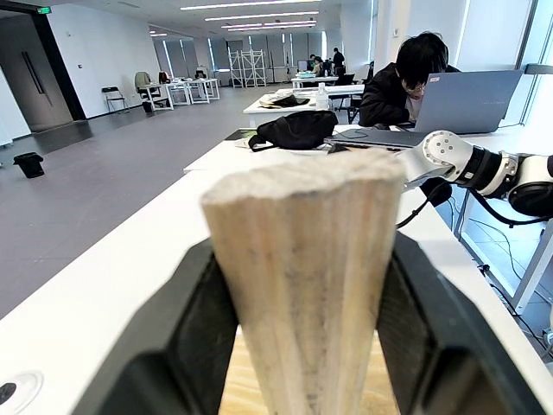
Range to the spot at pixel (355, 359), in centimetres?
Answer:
8.1 centimetres
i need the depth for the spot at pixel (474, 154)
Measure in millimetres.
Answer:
365 millimetres
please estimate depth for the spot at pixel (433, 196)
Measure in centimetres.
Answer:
42.3 centimetres
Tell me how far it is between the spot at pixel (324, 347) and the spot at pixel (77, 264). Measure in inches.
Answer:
21.3 inches
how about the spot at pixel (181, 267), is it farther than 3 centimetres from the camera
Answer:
Yes
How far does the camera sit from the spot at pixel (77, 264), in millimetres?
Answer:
458 millimetres
